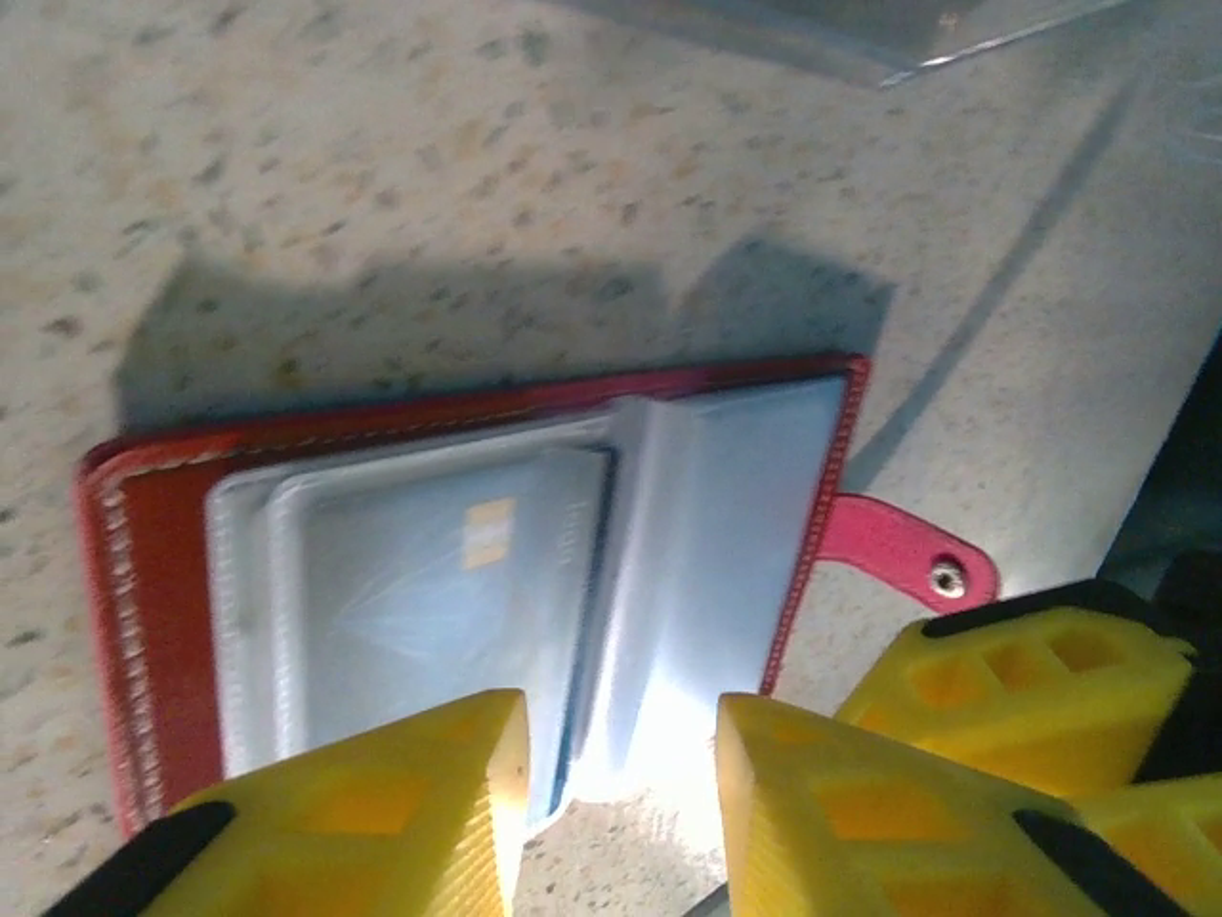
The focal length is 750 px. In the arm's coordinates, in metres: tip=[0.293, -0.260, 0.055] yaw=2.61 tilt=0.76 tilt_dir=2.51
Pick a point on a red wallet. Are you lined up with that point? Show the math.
Red wallet: pixel (142, 486)
Going straight down, the gripper lands at: (472, 597)
Error right in the image ~ -0.035 m
Error up in the image ~ 0.034 m
Image right, in the arm's axes = (cos(yaw), sin(yaw)) = (cos(2.61), sin(2.61)) = (-0.862, 0.507)
Image up, in the arm's axes = (-sin(yaw), cos(yaw)) = (-0.507, -0.862)
Move = error right * image right + error up * image up = -0.035 * (-0.862, 0.507) + 0.034 * (-0.507, -0.862) = (0.013, -0.047) m
Goal = tip + move = (0.293, -0.260) + (0.013, -0.047) = (0.306, -0.307) m
Distance to move = sqrt(0.013**2 + (-0.047)**2) = 0.049 m
Lined up (within 0.02 m)? 0.049 >= 0.02, so no
